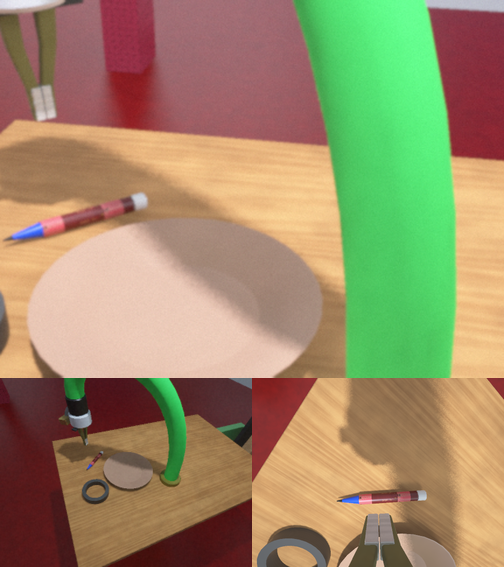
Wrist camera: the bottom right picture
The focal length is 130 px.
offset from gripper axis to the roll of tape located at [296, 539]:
left by 0.117 metres, down by 0.079 metres
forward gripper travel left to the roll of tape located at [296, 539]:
0.075 metres
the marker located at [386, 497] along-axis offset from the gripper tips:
0.088 metres
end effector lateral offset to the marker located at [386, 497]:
right by 0.013 metres
